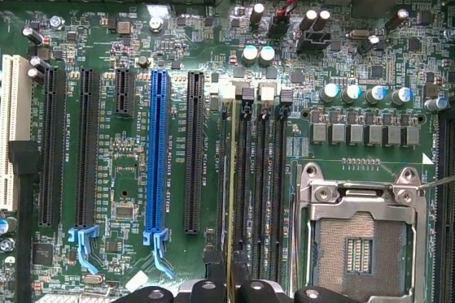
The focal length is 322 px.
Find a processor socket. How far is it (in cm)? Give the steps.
Position in the image: (365, 256)
Endpoints: (293, 238), (425, 245)
Span in pixels = √((425 − 293)² + (245 − 238)²) = 132 px
Physical span ≈ 7.5 cm
Depth = focal length × physical span / span in pixels = 322 × 7.5 / 132 = 18.3 cm
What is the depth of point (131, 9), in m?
0.19
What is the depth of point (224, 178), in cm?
18.3
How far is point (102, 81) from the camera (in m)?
0.19
